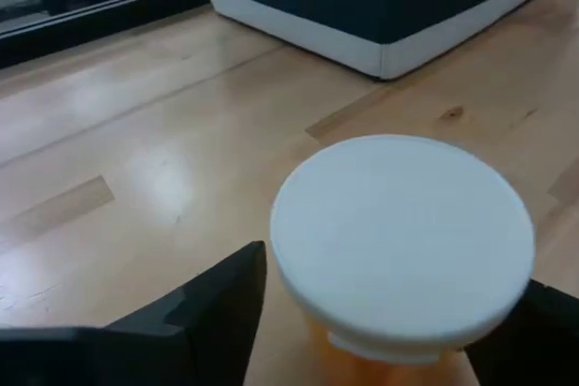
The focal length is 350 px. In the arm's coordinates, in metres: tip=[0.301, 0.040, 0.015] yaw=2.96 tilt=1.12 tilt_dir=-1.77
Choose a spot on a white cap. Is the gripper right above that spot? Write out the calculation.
White cap: at (401, 236)
Going straight down, the gripper lands at: (353, 257)
Offset right in the picture: about 0.004 m
Offset up in the picture: about -0.022 m (measured parallel to the ground, though from here the point appears above the landing spot)
Picture right, in the arm's axes = (cos(yaw), sin(yaw)) = (cos(2.96), sin(2.96)) = (-0.984, 0.181)
Picture up, in the arm's axes = (-sin(yaw), cos(yaw)) = (-0.181, -0.984)
Move = offset right * picture right + offset up * picture up = 0.004 * (-0.984, 0.181) + (-0.022) * (-0.181, -0.984) = (0.000, 0.022) m
Target = tip + move = (0.301, 0.040) + (0.000, 0.022) = (0.301, 0.062) m
Length of the move = sqrt(0.000^2 + 0.022^2) = 0.022 m
Lined up (within 0.02 m)? 0.022 >= 0.02, so no
